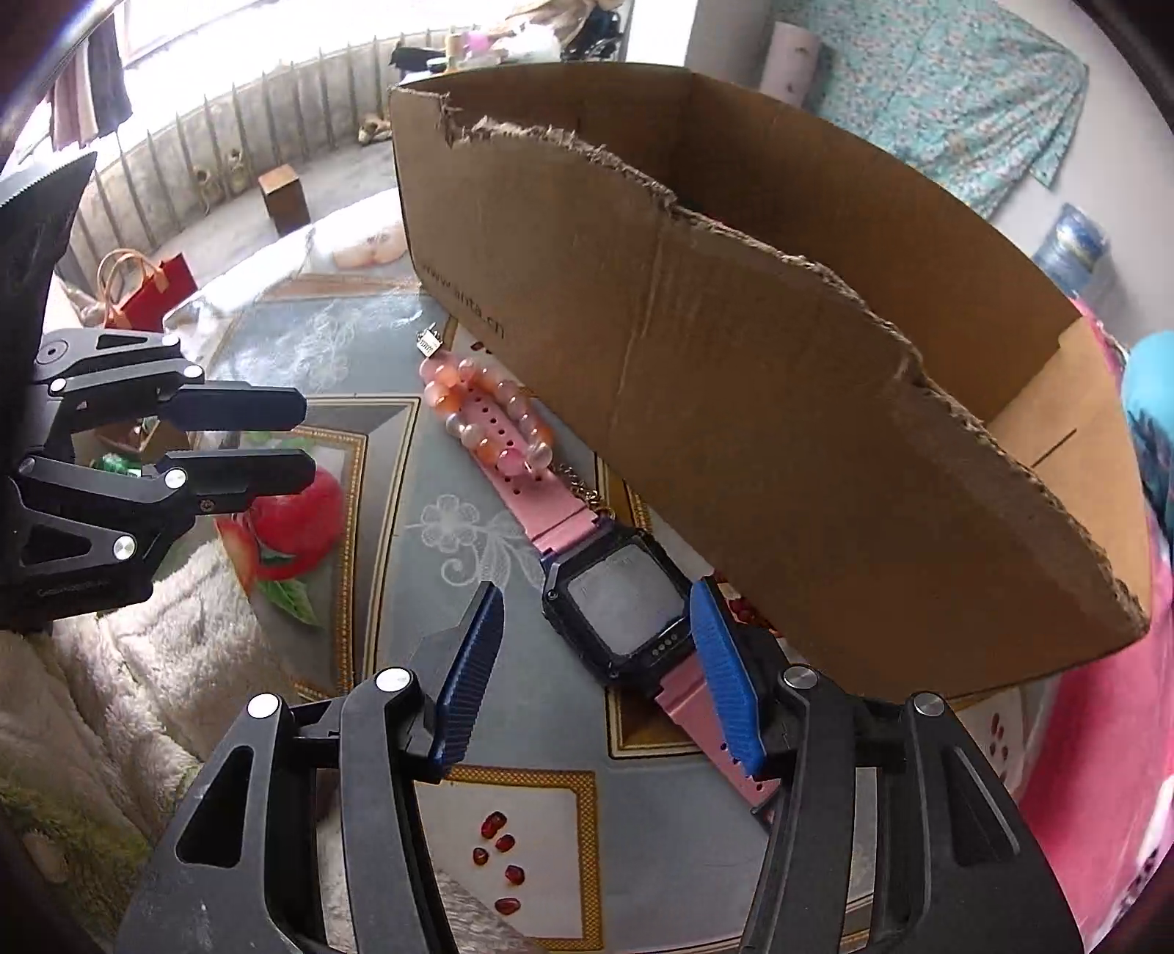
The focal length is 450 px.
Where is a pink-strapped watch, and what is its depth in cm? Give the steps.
Pixel: (613, 594)
Edge pixels: (549, 621), (652, 537)
Apparent span = √((652 − 549)² + (621 − 537)²) = 133 px
Actual span ≈ 4.5 cm
Depth = focal length × actual span / apparent span = 450 × 4.5 / 133 = 15.2 cm
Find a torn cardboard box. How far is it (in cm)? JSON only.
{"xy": [817, 362], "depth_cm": 9.0}
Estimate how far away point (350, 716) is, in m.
0.063
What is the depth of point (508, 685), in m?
0.136
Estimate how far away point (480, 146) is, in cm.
11.3
